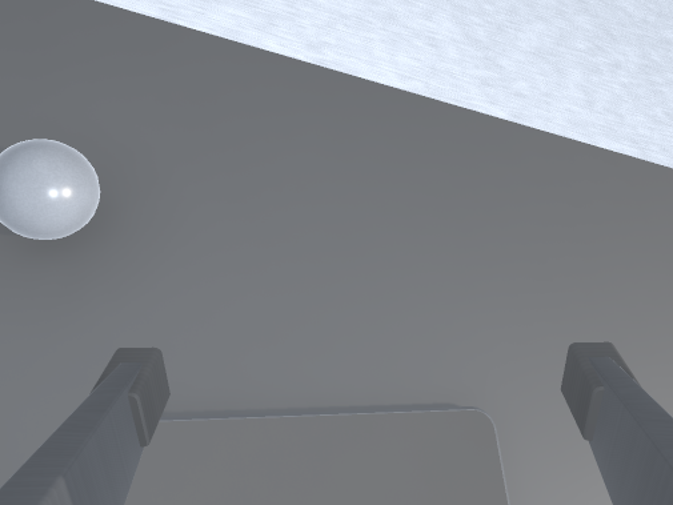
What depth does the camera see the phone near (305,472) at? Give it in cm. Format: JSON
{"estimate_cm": 22.4}
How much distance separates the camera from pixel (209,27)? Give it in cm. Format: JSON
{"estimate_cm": 141.0}
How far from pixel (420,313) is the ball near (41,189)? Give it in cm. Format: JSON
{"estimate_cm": 16.8}
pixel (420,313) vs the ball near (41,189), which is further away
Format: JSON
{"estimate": "pixel (420,313)"}
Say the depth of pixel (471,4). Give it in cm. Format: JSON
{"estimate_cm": 171.9}
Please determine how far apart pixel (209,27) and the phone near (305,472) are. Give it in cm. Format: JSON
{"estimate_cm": 137.6}
